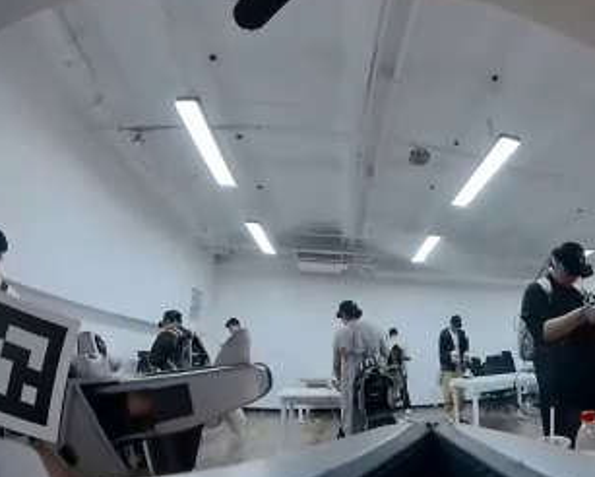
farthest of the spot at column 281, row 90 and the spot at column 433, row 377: The spot at column 433, row 377
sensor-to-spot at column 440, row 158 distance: 3.4 m
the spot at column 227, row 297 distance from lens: 6.1 m
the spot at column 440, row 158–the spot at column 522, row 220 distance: 2.4 m
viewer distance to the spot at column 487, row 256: 5.4 m
